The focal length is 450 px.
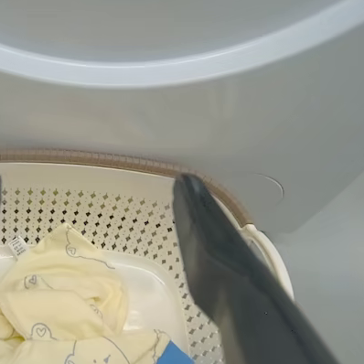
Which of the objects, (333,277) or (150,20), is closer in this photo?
(150,20)

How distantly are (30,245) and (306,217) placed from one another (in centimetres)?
31.7

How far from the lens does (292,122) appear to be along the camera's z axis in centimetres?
40.4

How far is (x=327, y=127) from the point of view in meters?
0.414

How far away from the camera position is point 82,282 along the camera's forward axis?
468 millimetres

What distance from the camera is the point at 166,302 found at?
510mm

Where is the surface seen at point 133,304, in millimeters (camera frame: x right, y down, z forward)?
(-52, 129, 500)

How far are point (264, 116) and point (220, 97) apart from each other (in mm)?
49

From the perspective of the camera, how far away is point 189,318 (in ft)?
1.598

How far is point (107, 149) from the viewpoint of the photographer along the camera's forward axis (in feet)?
1.343

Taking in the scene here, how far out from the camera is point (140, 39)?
0.321 meters

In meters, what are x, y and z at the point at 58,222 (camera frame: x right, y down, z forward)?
(-0.129, 0.045, 0.475)

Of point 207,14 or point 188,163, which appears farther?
point 188,163

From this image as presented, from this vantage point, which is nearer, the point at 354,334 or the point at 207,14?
the point at 207,14

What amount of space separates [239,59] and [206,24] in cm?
3.8

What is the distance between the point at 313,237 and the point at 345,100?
0.878 feet

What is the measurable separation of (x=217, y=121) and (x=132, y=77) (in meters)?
0.087

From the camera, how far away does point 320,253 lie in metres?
0.606

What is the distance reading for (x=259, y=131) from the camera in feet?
1.341

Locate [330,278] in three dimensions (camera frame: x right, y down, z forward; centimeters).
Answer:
(17.0, 11.0, 59.2)

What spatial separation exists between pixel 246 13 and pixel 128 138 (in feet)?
0.476
